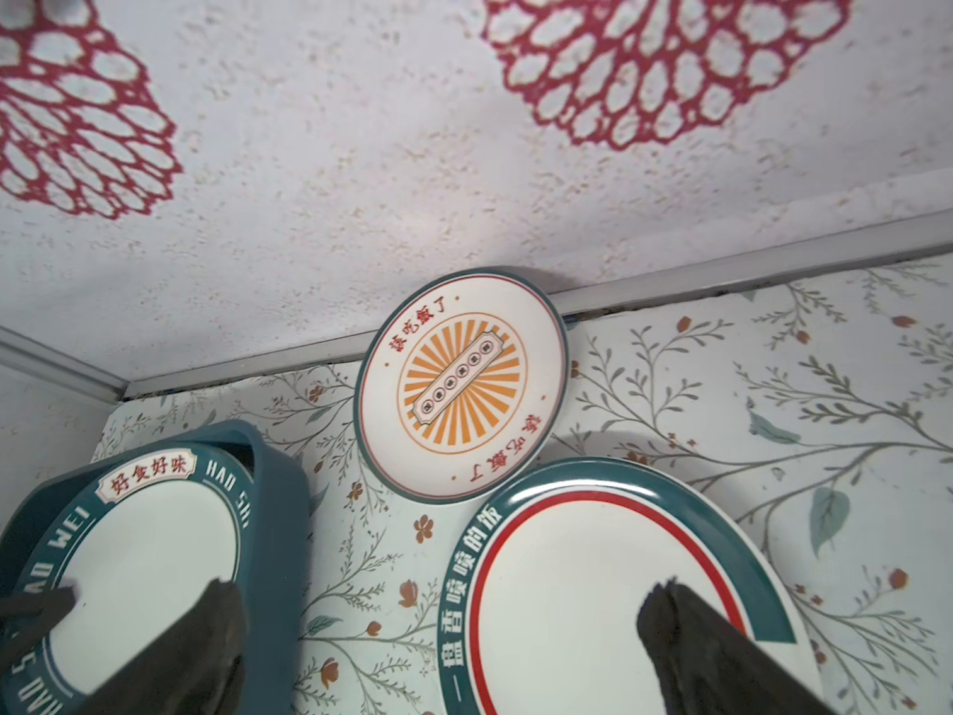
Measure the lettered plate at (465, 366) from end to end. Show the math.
Actual span ≈ 17.6 cm
Opposite edges: (414, 499), (507, 274)
Span in the image = √((507 - 414)² + (499 - 274)²) = 243 px
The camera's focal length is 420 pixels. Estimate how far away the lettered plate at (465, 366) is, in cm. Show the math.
Depth = focal length × actual span / span in the image = 420 × 17.6 / 243 = 30.4 cm
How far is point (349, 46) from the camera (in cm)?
21.7
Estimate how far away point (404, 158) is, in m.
0.272
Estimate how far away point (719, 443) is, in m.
0.242
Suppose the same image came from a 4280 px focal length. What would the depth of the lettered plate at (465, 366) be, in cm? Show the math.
Depth = focal length × actual span / span in the image = 4280 × 17.6 / 243 = 310.0 cm
